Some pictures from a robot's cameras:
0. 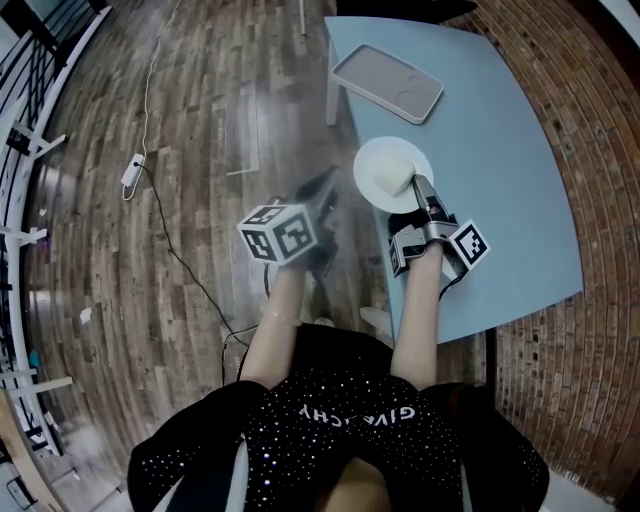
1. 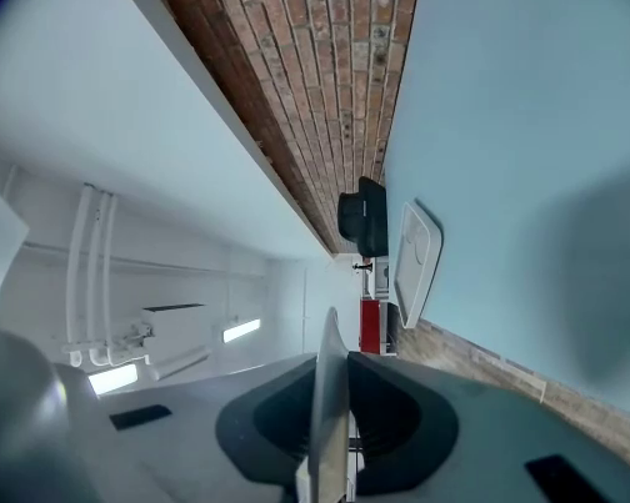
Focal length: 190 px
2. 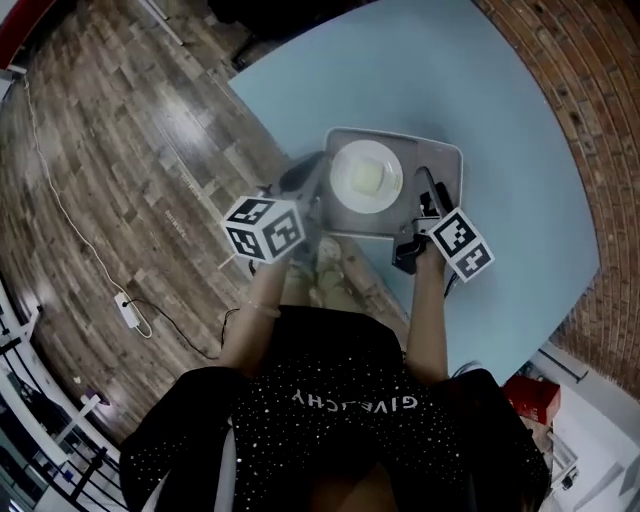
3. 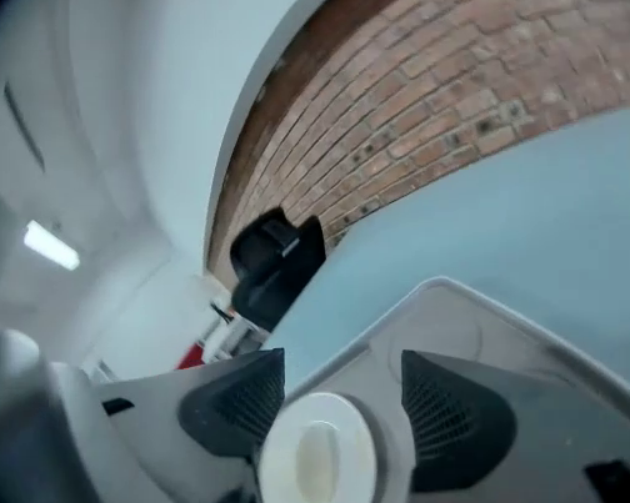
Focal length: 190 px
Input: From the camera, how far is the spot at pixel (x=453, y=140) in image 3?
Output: Roughly 0.43 meters.
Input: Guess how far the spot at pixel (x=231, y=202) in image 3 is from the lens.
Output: Roughly 1.42 meters.
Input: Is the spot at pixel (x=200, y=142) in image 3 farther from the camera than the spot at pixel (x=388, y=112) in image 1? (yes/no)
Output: Yes.
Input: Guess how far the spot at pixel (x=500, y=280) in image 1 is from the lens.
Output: Roughly 0.16 meters.
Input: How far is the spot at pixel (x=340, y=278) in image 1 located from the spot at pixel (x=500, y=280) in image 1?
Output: Roughly 4.46 meters.
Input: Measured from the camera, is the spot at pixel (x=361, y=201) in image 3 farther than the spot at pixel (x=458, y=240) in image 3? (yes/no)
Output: Yes.
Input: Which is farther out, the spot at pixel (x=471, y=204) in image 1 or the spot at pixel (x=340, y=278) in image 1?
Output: The spot at pixel (x=340, y=278) in image 1.
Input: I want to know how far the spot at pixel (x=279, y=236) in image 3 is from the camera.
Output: Roughly 0.68 meters.
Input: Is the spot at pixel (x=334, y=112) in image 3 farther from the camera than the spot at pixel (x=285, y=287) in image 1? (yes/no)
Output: No.
